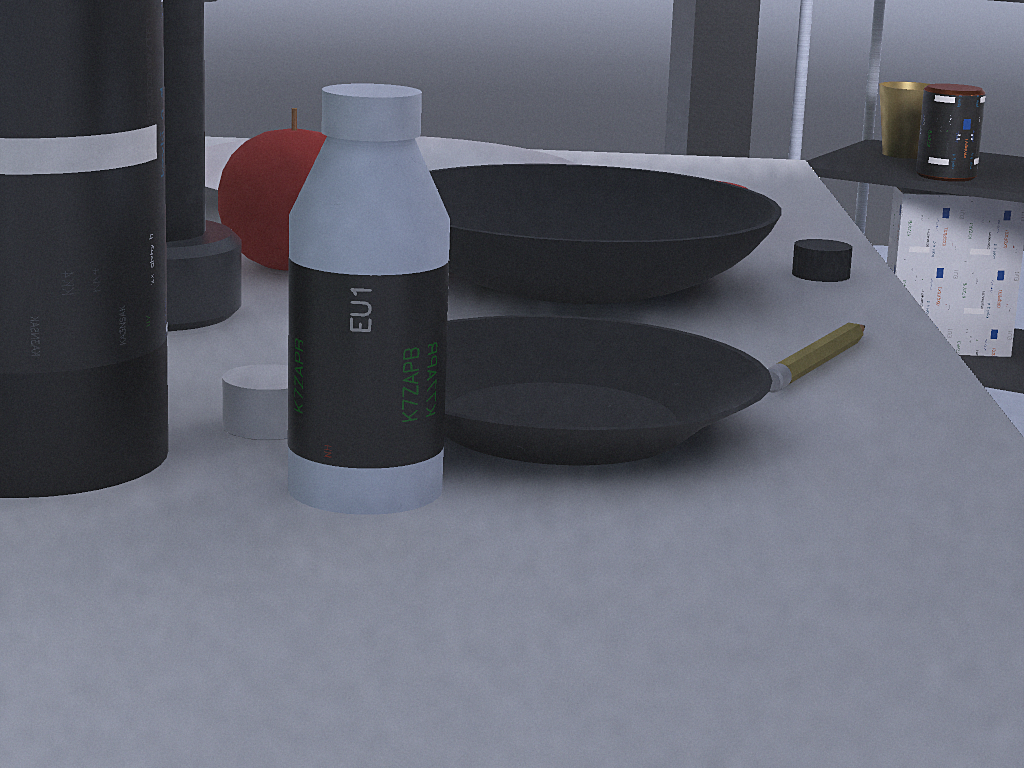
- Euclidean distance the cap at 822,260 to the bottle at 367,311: 397 millimeters
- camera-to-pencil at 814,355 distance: 770 millimeters
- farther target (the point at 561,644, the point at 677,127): The point at 677,127
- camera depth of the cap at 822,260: 926 millimeters
